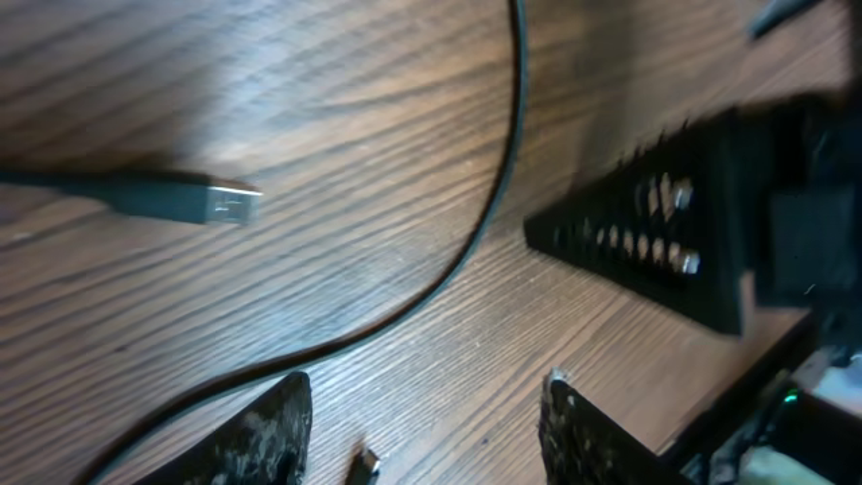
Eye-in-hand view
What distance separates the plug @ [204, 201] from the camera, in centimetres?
13.2 centimetres.
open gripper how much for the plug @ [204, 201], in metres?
0.014 metres.
